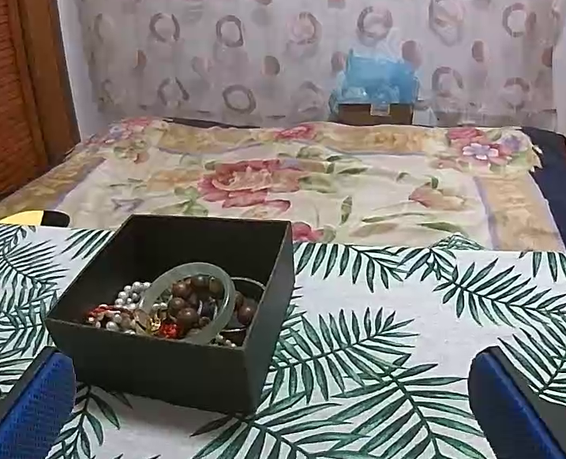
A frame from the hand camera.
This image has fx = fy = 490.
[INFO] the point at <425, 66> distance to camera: 196 centimeters
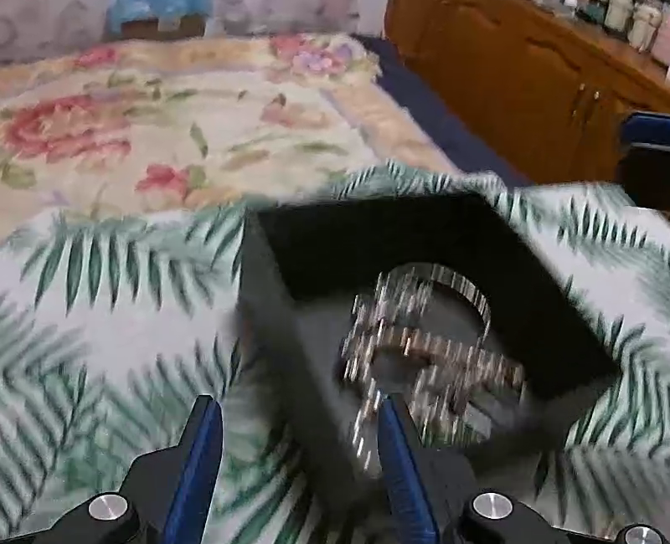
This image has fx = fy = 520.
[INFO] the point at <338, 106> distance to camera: 109 centimeters
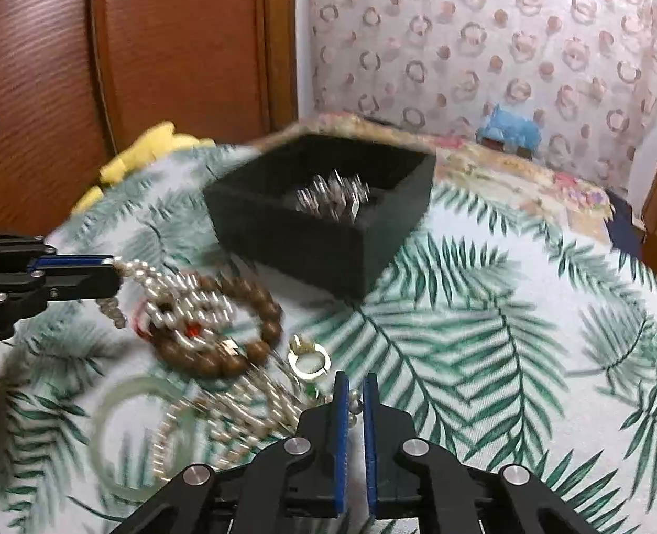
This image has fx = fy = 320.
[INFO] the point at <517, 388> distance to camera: 14 centimeters
